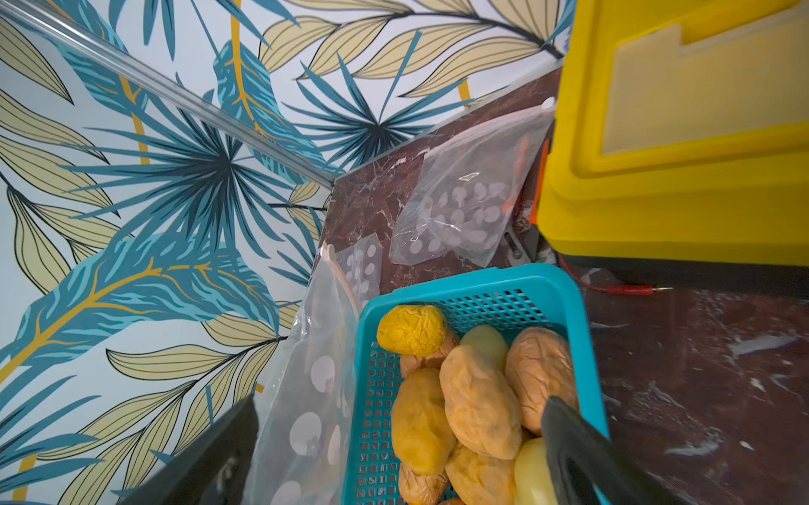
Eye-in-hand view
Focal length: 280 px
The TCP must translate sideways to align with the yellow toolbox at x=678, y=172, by 5 inches right.
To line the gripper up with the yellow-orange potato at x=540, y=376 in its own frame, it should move 5 inches right and 5 inches down.
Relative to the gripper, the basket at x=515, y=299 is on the right.
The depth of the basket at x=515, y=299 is 11 inches.
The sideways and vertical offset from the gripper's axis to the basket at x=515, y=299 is 4 inches right and 3 inches down.
